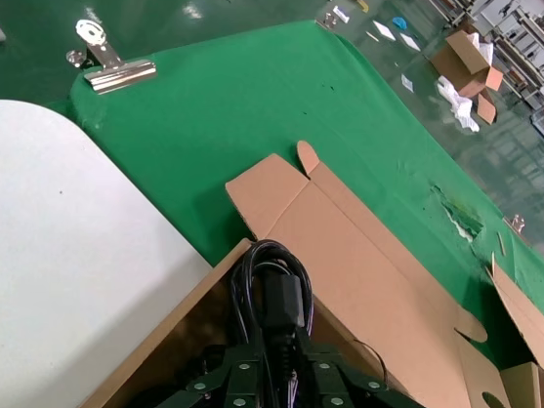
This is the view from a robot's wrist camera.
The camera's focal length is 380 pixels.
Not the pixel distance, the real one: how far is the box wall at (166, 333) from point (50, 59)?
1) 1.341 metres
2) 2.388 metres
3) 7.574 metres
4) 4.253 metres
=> 1
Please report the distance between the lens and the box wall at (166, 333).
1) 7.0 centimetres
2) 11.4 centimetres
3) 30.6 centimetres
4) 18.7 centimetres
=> 4
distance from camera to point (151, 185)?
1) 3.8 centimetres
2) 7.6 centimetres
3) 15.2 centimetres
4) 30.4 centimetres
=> 4
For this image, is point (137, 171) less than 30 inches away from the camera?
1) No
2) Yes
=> 2
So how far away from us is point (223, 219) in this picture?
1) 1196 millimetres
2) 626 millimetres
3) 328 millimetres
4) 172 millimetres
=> 3
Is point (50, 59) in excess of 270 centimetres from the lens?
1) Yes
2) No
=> 2
